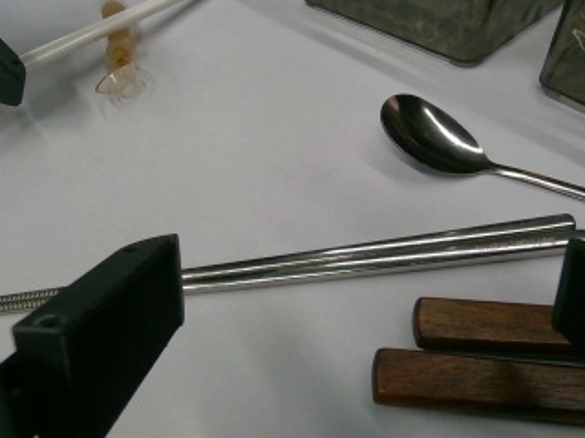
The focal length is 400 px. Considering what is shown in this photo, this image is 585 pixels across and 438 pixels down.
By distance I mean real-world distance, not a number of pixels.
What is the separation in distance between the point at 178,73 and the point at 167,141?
68 millimetres

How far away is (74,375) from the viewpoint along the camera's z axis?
0.191 feet

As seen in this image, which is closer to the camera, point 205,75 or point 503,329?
point 503,329

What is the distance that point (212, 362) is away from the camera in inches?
5.34

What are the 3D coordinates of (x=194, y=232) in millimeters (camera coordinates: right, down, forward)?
(-41, 6, 174)

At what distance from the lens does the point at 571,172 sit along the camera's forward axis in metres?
0.152

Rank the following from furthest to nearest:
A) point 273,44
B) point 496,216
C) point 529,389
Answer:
1. point 273,44
2. point 496,216
3. point 529,389

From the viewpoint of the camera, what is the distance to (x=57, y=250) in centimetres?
18.5

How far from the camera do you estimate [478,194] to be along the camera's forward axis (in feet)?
0.506

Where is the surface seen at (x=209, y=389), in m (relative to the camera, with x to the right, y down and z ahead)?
(-0.026, 0.055, 0.130)

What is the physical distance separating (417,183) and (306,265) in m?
0.060

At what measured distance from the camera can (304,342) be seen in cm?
13.3

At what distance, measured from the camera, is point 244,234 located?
0.167 metres

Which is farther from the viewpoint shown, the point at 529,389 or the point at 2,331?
the point at 2,331

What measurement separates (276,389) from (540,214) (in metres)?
0.115

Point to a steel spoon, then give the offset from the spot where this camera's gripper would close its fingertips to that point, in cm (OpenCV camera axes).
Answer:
(434,132), offset (4.1, -4.3, 5.1)

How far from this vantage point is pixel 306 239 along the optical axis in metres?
0.159

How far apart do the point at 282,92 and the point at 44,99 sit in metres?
0.165
